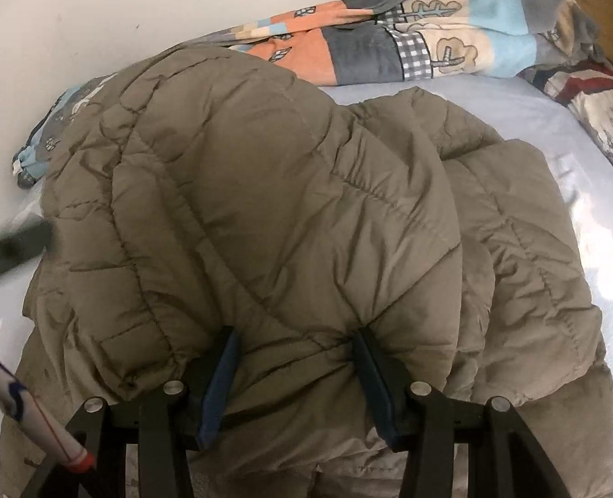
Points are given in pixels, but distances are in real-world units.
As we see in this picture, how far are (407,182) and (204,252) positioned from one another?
0.097 meters

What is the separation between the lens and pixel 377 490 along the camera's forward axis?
0.289 ft

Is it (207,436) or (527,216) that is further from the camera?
(527,216)

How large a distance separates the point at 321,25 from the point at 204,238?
553 millimetres

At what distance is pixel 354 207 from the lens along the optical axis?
11.6cm

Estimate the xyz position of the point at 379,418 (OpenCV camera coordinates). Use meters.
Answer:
(0.022, 0.050, 0.070)

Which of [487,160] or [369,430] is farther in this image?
[487,160]

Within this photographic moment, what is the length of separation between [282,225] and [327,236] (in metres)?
0.019

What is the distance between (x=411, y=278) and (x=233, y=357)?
0.074 m

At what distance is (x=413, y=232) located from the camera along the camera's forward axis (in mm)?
111

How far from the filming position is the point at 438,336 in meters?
0.097

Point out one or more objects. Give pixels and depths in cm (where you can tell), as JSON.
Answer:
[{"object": "white pole", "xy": [2, 384]}, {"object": "patchwork blanket", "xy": [391, 41], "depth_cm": 37.0}, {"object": "quilted jacket", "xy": [281, 228], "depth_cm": 11.4}]

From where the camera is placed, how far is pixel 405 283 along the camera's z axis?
0.105 meters

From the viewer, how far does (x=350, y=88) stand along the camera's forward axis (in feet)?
1.376

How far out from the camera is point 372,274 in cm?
10.6

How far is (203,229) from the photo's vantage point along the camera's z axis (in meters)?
0.116

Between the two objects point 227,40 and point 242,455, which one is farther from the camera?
point 227,40

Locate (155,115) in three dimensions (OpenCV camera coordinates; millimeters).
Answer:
(-77, -71, 120)
